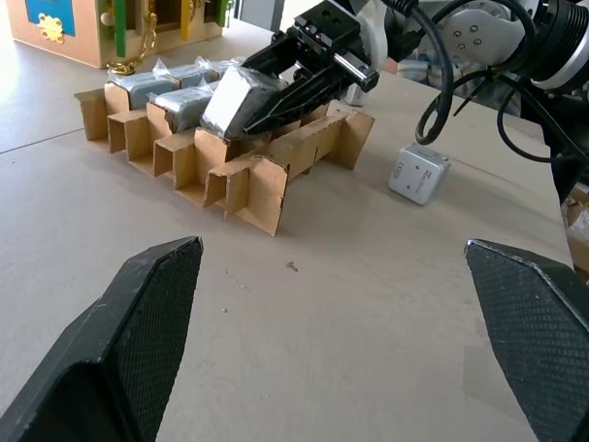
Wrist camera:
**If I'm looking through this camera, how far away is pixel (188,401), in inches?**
About 6.0 in

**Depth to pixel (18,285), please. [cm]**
About 17.7 cm

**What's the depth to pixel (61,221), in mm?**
About 218 mm

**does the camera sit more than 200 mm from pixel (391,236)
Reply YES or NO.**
YES

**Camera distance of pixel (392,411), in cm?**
About 16.9 cm

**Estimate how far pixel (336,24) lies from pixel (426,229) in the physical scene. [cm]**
About 16.4 cm

